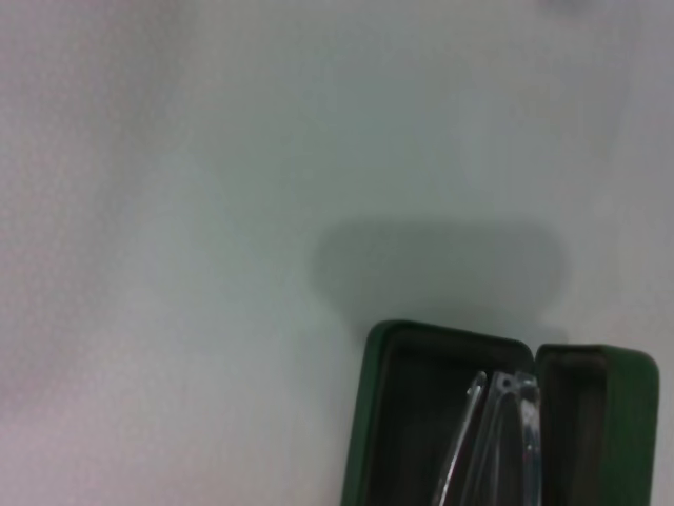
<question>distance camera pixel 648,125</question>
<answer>32.5 cm</answer>
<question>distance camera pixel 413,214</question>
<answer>27.5 cm</answer>
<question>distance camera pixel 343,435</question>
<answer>25.7 cm</answer>
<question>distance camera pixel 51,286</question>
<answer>22.3 cm</answer>
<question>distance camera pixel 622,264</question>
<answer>31.4 cm</answer>
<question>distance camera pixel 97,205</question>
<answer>23.0 cm</answer>
